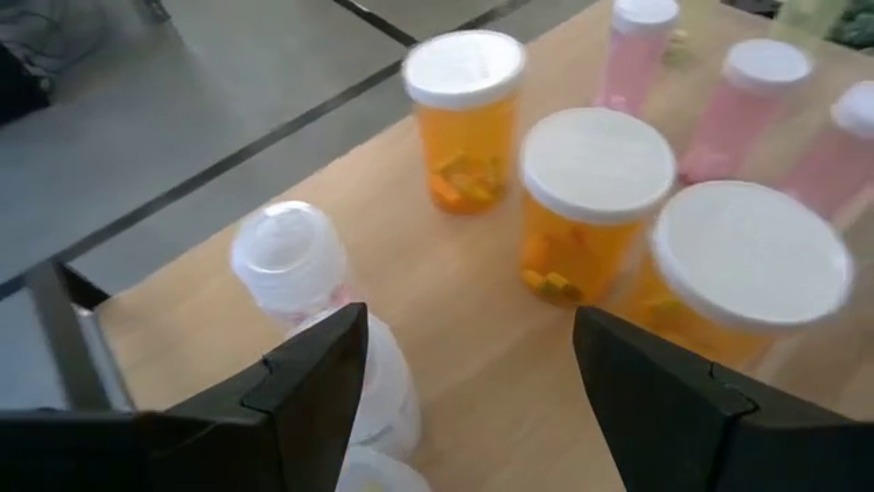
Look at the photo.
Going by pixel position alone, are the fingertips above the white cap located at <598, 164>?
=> No.
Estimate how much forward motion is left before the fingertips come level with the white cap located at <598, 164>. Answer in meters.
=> 0.037 m from the fingertips.
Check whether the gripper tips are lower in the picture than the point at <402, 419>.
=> No.
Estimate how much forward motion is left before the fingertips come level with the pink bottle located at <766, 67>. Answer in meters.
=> 0.079 m from the fingertips.
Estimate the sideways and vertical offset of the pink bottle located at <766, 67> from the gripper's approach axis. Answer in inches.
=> Go 4.4 in to the right and 2.5 in up.
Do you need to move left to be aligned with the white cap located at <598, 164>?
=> No
